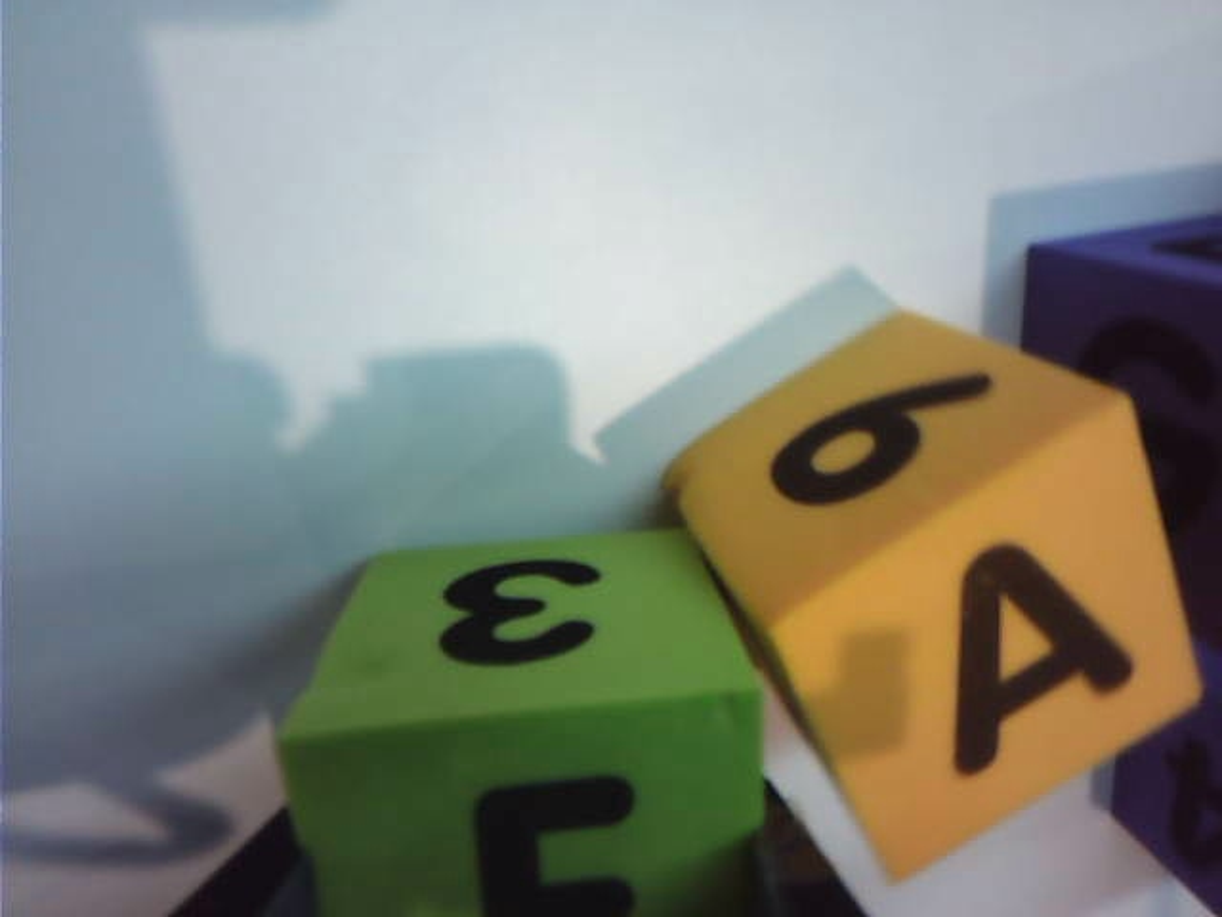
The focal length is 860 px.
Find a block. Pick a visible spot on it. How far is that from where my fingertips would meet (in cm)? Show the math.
Where the fingertips would meet: pixel (542, 808), depth ≈ 9.5 cm
Block: pixel (520, 734), depth ≈ 8.3 cm
Forward = object depth - fingertip depth = 8.3 - 9.5 = -1.2 cm
Right of the fingertips ≈ -0.1 cm
Down from the fingertips ≈ -1.2 cm
Straight-line distance = sqrt(forward^2 + right^2 + down^2) = sqrt((-1.2)^2 + (-0.1)^2 + (-1.2)^2) = 1.7 cm
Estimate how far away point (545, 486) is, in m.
0.14
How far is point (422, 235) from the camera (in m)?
0.12
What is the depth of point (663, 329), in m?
0.13
